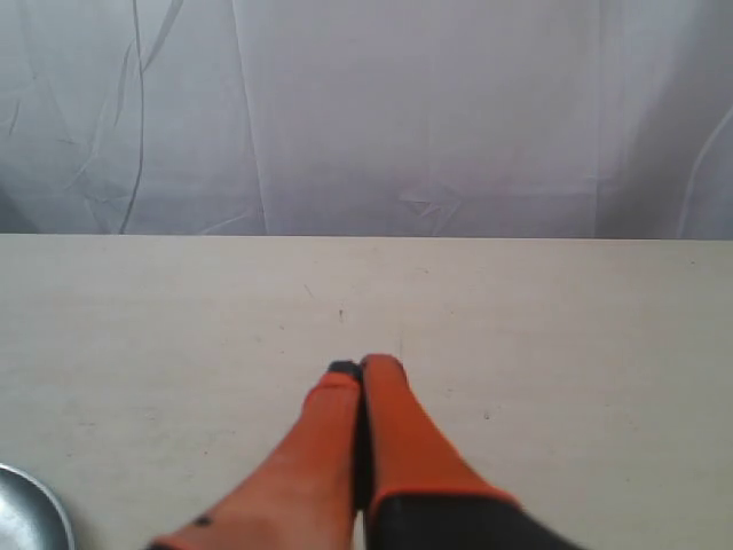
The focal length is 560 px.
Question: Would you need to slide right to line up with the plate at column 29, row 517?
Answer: No

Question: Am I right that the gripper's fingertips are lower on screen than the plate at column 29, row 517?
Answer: No

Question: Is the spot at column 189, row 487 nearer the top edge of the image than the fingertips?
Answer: No

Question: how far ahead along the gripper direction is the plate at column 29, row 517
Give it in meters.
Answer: 0.167

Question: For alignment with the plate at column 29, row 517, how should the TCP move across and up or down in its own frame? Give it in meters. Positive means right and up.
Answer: -0.201, -0.199

